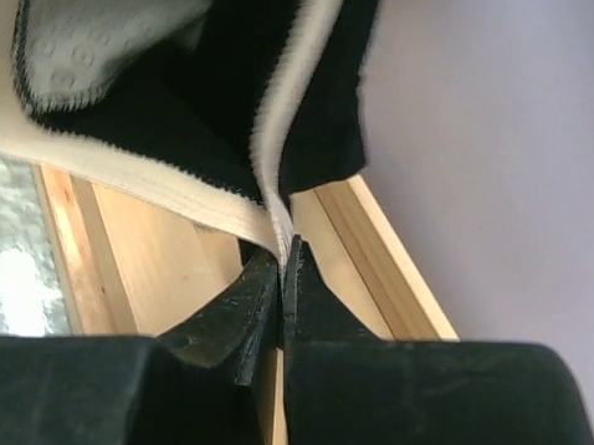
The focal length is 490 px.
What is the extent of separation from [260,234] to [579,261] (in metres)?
0.254

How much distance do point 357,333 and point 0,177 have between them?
353 mm

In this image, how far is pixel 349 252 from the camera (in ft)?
1.368

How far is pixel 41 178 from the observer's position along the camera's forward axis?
0.311 meters

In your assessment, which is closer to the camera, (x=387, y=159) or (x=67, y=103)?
(x=67, y=103)

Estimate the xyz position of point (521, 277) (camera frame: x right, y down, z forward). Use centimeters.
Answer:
(15.6, 3.8, 33.9)

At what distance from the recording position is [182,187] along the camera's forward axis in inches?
5.07

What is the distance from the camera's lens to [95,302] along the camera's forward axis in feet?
0.907

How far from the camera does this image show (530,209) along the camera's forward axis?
0.324 meters

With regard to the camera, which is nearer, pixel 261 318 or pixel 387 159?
pixel 261 318

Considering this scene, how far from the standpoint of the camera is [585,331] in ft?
1.013

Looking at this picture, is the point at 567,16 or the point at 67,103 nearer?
the point at 67,103

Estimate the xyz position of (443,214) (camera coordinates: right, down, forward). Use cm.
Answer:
(11.5, -0.7, 38.4)

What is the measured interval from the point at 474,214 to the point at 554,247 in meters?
0.062

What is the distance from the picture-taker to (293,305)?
9.4cm

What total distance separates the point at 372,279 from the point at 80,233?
0.222 meters

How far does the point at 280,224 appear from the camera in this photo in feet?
0.435

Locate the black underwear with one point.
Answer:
(269, 57)
